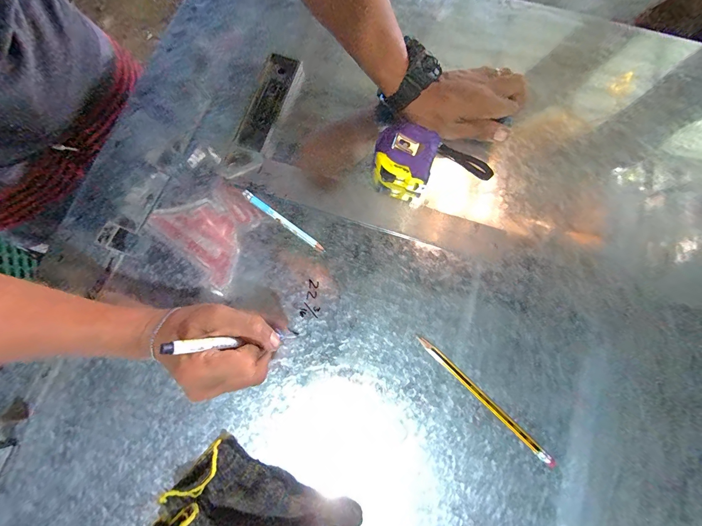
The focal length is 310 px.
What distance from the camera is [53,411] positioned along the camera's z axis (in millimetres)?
326

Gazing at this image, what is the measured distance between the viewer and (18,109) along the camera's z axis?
1.236ft

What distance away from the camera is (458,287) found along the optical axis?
356mm

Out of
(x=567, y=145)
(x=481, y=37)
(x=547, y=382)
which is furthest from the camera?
(x=481, y=37)

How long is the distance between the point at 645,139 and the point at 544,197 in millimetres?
161

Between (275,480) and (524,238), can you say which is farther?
(524,238)

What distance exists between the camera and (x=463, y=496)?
12.39 inches

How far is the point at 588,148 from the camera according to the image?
0.396 m

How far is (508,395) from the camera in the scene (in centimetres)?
33.3

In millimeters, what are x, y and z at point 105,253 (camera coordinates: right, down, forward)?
(-282, -11, 361)

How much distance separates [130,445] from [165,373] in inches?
2.91

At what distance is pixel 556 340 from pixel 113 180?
547 millimetres

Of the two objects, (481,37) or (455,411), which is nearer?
(455,411)

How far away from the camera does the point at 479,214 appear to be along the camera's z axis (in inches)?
14.71

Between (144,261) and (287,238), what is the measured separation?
16.6cm

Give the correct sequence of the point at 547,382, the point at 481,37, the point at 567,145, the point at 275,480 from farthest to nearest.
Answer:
the point at 481,37
the point at 567,145
the point at 547,382
the point at 275,480

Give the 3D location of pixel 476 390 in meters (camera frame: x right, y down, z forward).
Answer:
(0.133, 0.135, 0.332)

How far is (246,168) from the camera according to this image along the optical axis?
0.374 metres

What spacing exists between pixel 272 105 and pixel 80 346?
1.089ft

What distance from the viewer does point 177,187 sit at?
37.9 cm

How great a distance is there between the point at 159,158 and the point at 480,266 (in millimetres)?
406

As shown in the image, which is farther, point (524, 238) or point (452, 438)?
point (524, 238)

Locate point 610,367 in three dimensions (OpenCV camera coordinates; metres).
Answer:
(0.284, 0.114, 0.343)
